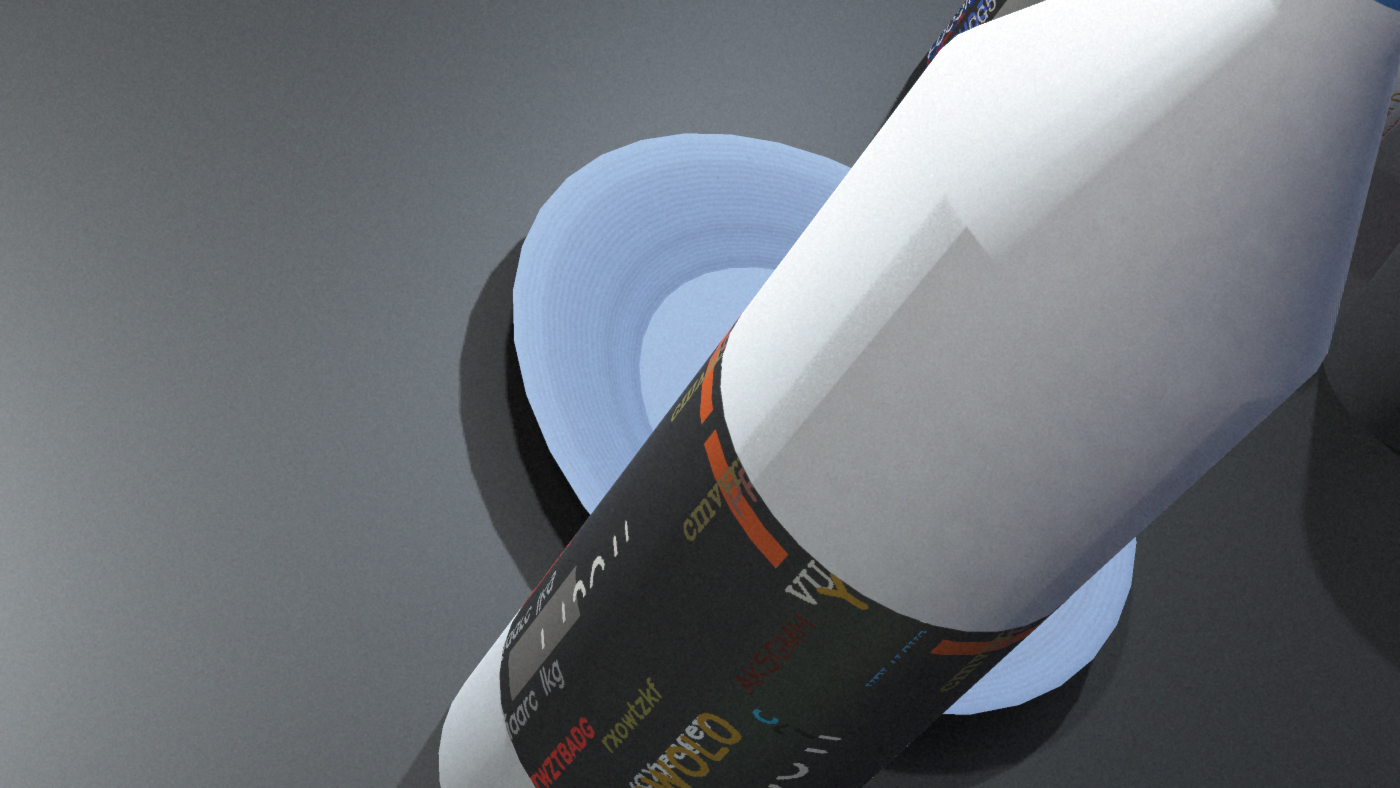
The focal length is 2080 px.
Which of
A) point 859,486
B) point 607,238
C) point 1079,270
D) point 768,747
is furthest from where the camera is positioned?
point 607,238

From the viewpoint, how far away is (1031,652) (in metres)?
0.612

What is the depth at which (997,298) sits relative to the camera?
13.62 inches

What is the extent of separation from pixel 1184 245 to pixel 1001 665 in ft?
0.939

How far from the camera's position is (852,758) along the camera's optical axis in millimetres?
440

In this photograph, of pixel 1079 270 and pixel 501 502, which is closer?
pixel 1079 270

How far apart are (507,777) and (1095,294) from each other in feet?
0.683

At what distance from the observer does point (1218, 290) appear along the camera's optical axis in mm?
340

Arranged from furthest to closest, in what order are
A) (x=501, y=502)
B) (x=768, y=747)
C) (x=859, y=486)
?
(x=501, y=502) > (x=768, y=747) > (x=859, y=486)

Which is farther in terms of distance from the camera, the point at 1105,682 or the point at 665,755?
the point at 1105,682

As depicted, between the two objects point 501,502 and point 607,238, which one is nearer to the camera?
point 501,502

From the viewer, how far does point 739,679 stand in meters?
0.421

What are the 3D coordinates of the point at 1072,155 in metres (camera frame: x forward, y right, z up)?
(0.339, 0.061, 0.039)

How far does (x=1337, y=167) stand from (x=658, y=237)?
337mm

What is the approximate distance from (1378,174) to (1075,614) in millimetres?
372

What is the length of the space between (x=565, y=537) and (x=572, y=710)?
4.84 inches

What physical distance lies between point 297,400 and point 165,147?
0.091m

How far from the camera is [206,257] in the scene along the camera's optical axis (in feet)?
1.897

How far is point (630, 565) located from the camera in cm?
43.5

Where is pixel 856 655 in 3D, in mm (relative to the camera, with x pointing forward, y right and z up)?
(407, 31, -51)

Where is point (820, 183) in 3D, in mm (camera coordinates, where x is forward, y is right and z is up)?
(700, 40, 71)

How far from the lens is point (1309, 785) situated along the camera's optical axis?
25.77 inches

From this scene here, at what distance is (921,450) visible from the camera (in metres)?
0.369
